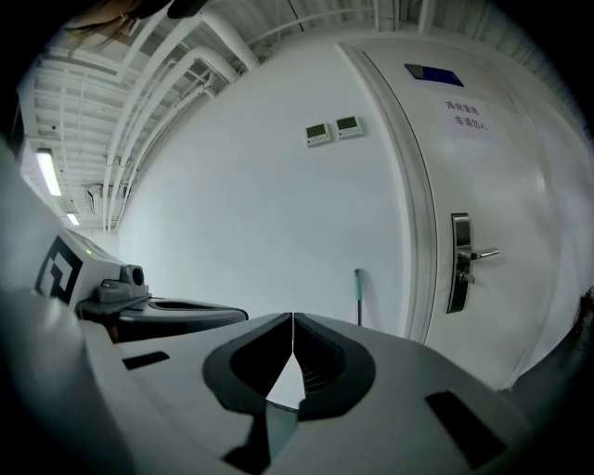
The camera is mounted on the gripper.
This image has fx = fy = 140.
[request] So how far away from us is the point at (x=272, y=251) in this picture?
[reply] 54.5 cm
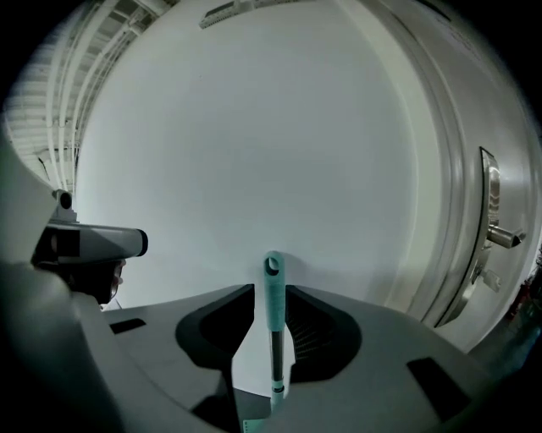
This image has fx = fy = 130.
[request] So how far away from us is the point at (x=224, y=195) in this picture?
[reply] 13.6 cm
